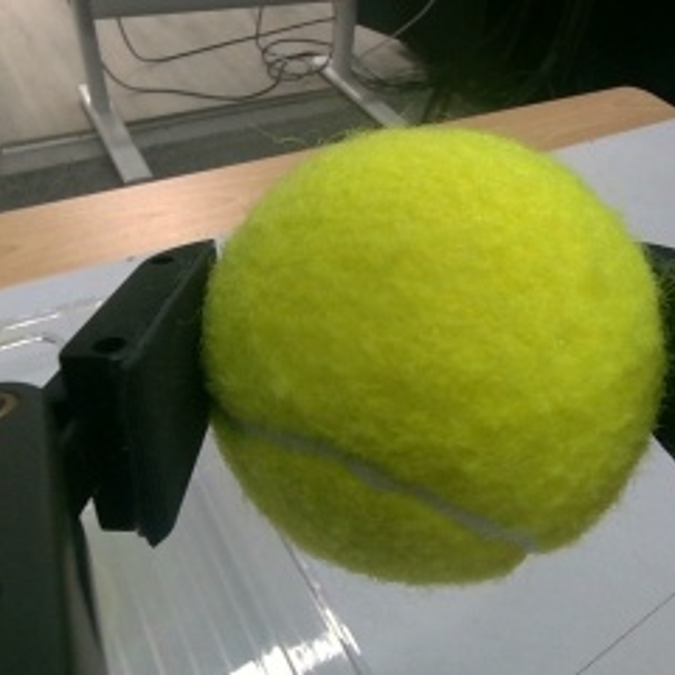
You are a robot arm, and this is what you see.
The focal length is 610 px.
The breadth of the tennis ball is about 2.7 inches.
